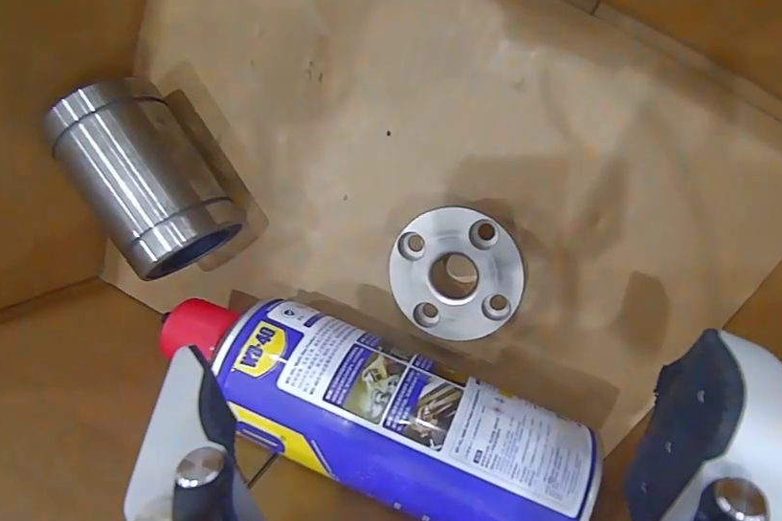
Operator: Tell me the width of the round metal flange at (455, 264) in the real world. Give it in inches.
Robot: approximately 2.2 in
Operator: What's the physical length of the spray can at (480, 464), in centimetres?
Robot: approximately 19.4 cm
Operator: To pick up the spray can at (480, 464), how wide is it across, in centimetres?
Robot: approximately 5.9 cm
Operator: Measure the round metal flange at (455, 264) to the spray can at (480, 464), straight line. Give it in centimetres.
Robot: approximately 8.4 cm
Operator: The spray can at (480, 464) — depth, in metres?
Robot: approximately 0.174 m
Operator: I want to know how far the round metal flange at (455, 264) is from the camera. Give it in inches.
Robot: approximately 7.8 in
